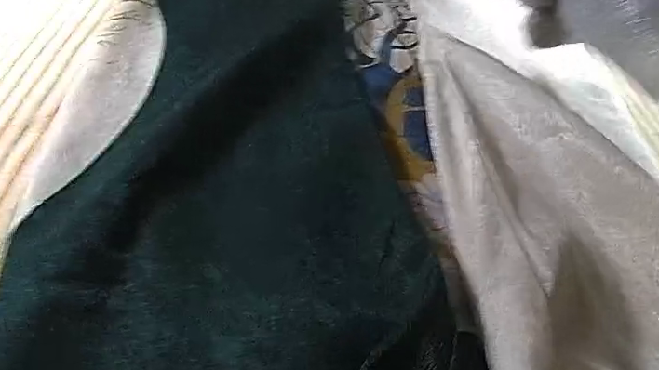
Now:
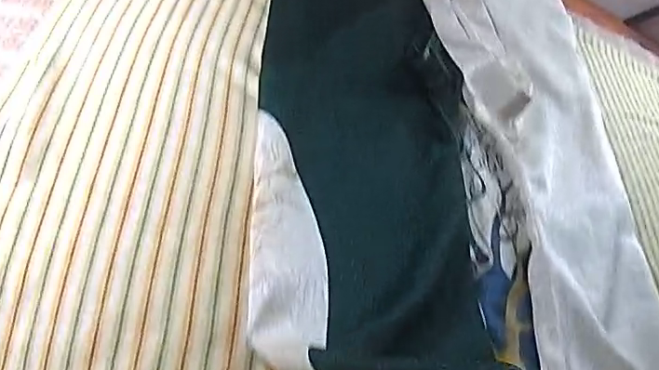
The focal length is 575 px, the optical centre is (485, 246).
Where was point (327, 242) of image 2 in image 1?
[172, 46]
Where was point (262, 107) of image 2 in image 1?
out of view
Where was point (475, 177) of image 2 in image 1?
[369, 10]
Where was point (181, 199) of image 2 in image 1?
[43, 40]
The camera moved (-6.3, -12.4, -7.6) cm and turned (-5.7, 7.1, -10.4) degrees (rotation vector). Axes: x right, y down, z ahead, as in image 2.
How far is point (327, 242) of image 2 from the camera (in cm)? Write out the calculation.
Match in image 1: (172, 46)
Lens distortion: too large to triangulate
Depth by eye ≈ 25.0 cm
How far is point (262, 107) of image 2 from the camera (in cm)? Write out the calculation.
Match in image 1: out of view, so can't triangulate
Depth by eye ≈ 27.2 cm
